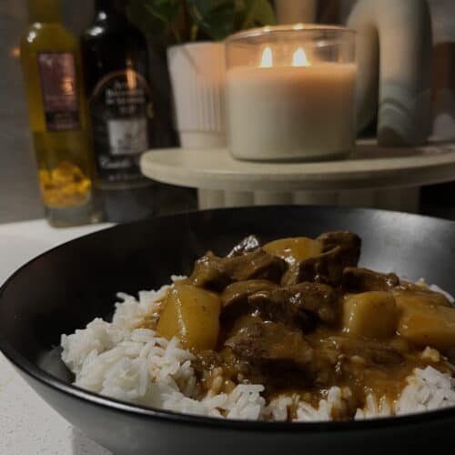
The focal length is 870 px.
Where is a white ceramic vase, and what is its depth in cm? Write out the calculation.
Location: (198, 93)
Edges: (195, 43), (203, 147)
Size in the image = √((203 - 195)² + (147 - 43)²) = 104 px
Actual size ≈ 8.5 cm
Depth = focal length × actual size / size in the image = 870 × 8.5 / 104 = 71.1 cm
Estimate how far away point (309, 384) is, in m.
0.42
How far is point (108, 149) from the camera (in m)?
0.70
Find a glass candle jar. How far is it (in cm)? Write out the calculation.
Location: (291, 92)
Edges: (271, 159), (309, 26)
Size in the image = √((309 - 271)² + (159 - 26)²) = 138 px
Actual size ≈ 9.6 cm
Depth = focal length × actual size / size in the image = 870 × 9.6 / 138 = 60.5 cm
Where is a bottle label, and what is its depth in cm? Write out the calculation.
Location: (120, 125)
Edges: (117, 182), (123, 70)
Size in the image = √((123 - 117)² + (182 - 70)²) = 112 px
Actual size ≈ 8.9 cm
Depth = focal length × actual size / size in the image = 870 × 8.9 / 112 = 69.1 cm
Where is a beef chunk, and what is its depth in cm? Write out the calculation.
Location: (237, 269)
Edges: (191, 275), (285, 264)
Size in the image = √((285 - 191)² + (275 - 264)²) = 95 px
Actual size ≈ 5.0 cm
Depth = focal length × actual size / size in the image = 870 × 5.0 / 95 = 45.8 cm
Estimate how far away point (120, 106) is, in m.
0.69
